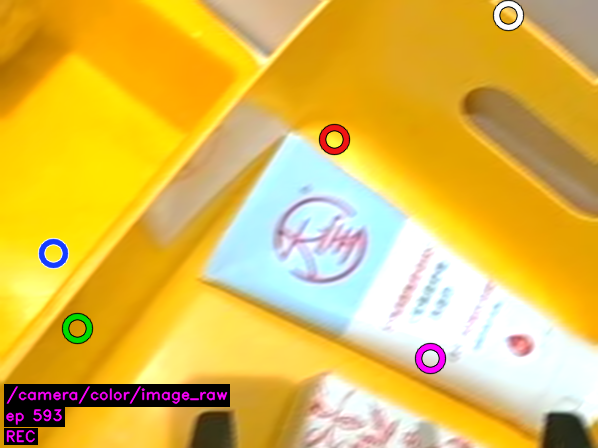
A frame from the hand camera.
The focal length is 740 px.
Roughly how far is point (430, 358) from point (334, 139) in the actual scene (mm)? 114 millimeters
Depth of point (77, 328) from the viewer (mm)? 221 millimeters
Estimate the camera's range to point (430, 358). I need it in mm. 301 millimeters
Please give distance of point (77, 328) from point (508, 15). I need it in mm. 176 millimeters
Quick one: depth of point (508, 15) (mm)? 257 millimeters
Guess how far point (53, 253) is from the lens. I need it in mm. 303 millimeters
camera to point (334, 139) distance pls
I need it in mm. 352 millimeters
